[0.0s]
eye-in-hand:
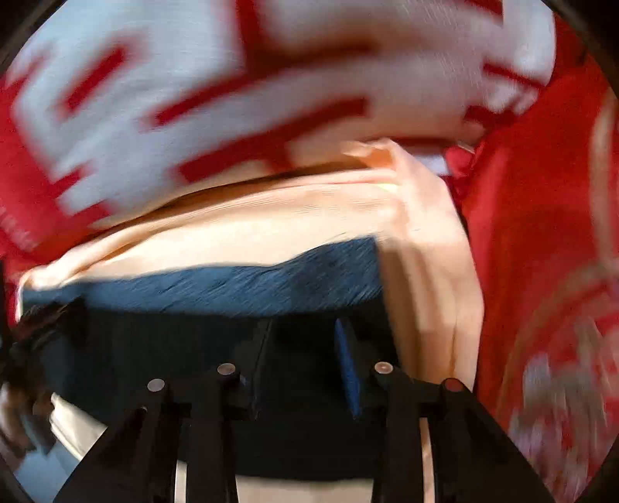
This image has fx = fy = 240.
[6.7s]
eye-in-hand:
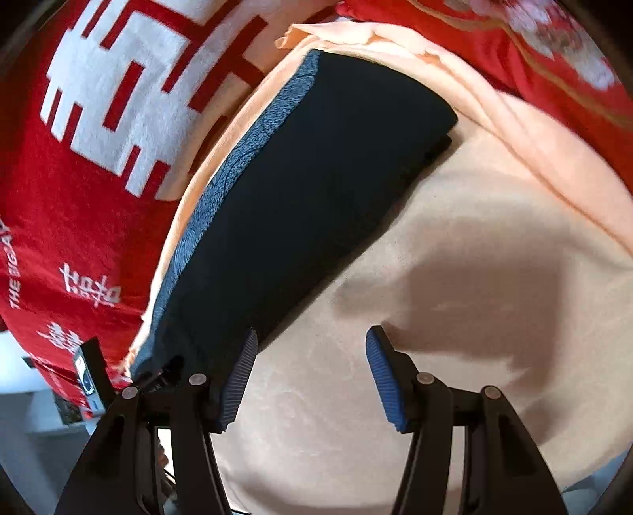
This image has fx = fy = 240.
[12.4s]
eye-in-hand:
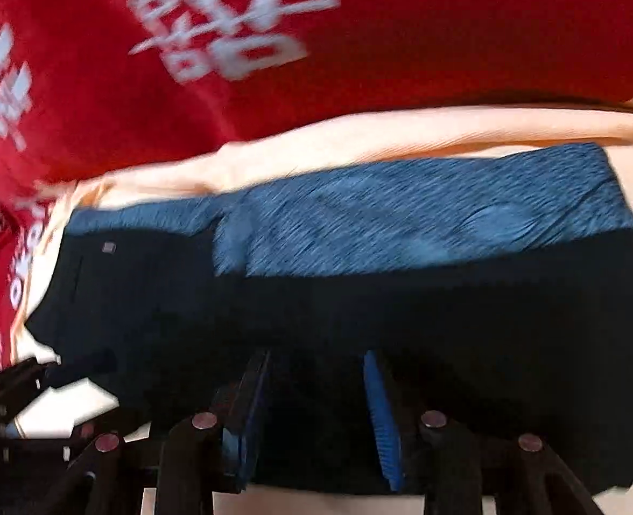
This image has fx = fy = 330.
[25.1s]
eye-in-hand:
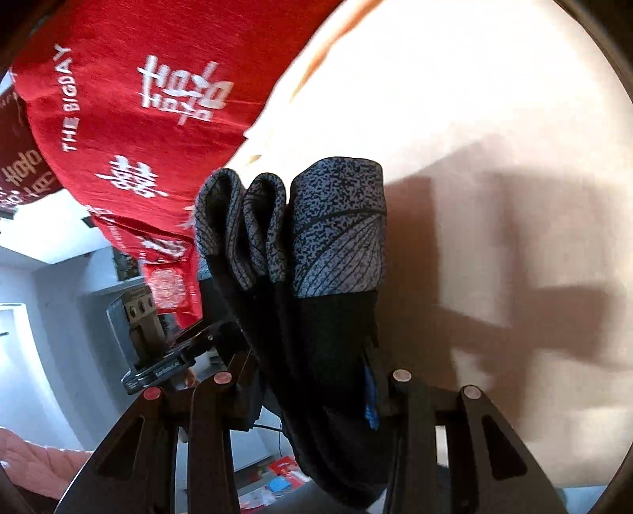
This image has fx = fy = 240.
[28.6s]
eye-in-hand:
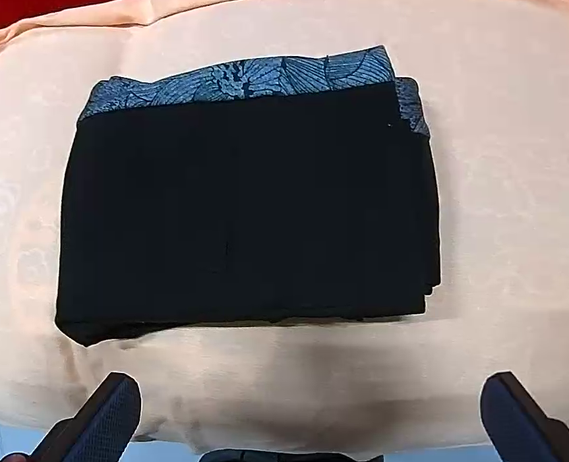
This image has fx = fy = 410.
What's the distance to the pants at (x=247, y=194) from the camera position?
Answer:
26.8 centimeters.
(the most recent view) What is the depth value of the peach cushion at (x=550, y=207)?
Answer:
31.5 centimeters.
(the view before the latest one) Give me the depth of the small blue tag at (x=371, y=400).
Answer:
7.7 centimeters.
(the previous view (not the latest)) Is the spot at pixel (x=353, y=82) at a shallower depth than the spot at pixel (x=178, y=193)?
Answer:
Yes.
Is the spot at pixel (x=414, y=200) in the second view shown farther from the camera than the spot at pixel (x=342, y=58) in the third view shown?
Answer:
No.
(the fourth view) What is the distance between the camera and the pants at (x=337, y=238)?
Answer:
8.1 centimeters.
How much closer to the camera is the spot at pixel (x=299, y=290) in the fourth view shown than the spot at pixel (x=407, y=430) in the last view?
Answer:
23.1 centimeters.
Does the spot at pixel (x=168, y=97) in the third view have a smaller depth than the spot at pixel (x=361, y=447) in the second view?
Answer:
No.
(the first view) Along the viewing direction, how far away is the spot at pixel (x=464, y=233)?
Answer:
12.9 centimeters.
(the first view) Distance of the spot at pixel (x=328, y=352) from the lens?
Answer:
13.2 centimeters.
